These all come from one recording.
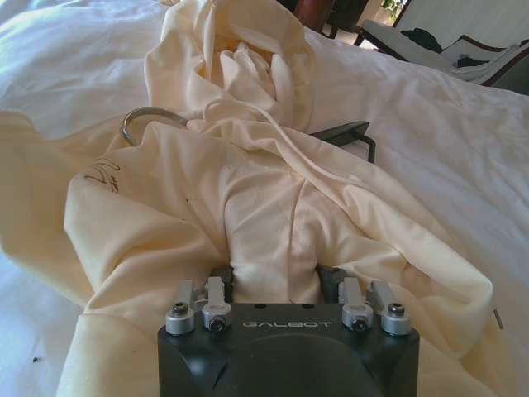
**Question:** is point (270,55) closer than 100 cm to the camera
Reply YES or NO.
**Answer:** YES

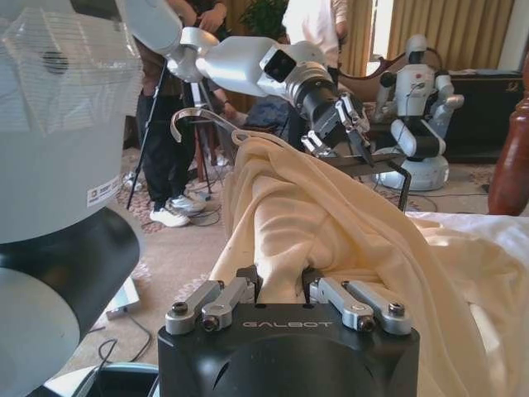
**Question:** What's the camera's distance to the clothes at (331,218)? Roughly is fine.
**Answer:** Close to 22 cm.

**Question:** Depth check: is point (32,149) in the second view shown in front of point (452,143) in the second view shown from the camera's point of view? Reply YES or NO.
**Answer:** YES

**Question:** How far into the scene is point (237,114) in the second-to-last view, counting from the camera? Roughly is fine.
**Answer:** The depth is 30 cm.

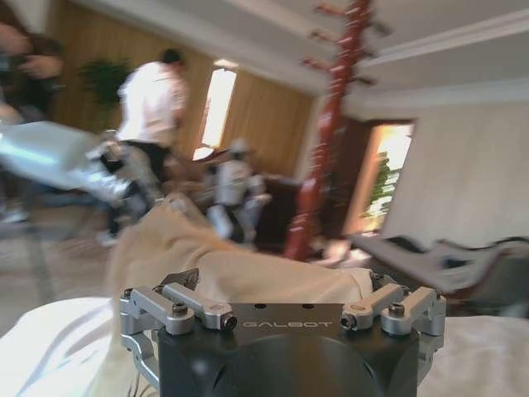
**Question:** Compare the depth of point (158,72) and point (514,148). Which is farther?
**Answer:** Point (514,148) is further.

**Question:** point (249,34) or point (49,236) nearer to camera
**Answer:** Point (49,236), I think.

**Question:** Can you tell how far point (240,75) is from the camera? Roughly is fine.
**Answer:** It's 513 cm away.

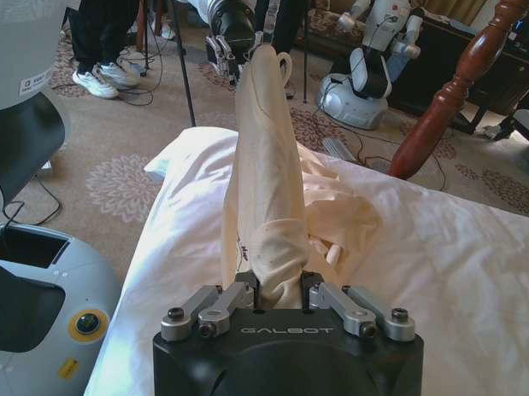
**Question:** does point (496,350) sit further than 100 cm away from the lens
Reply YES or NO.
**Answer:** NO

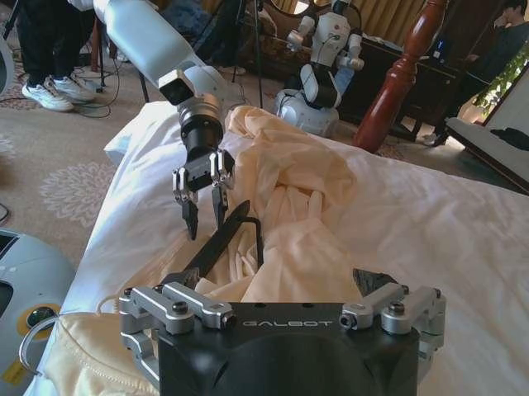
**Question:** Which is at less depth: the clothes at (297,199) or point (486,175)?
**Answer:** The clothes at (297,199), I think.

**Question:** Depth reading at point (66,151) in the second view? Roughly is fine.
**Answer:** It's about 30 cm away.

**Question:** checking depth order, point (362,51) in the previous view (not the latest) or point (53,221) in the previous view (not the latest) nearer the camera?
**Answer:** Point (53,221) in the previous view (not the latest), by the look of it.

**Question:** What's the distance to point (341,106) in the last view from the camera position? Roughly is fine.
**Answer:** It's 343 cm away.

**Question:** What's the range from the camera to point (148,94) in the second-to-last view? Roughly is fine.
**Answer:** It's about 211 cm away.

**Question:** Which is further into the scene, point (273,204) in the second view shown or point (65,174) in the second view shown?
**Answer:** Farther: point (65,174) in the second view shown

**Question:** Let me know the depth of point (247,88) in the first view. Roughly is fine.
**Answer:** Point (247,88) in the first view sits about 33 cm away.

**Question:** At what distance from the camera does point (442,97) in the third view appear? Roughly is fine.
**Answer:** It's about 415 cm away.

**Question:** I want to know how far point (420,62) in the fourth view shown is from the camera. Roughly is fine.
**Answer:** About 307 cm from the camera.

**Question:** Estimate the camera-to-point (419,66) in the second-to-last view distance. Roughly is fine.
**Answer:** Depth: 310 cm.

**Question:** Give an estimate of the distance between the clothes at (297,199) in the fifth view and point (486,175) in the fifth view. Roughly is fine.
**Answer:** About 381 cm apart.

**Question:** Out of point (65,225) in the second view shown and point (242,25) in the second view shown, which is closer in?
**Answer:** That would be point (65,225) in the second view shown.

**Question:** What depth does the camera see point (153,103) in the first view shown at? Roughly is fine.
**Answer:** Somewhere near 32 cm.

